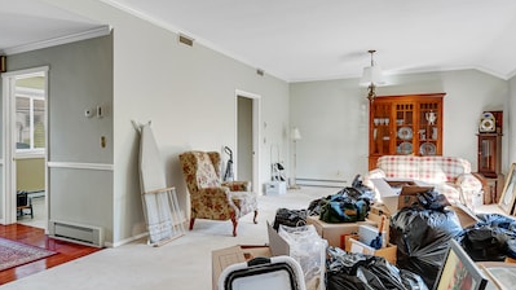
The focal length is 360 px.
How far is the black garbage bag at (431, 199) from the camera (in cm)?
295.9
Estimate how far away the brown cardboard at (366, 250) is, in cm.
256.8
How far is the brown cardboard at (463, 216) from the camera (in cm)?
320.2
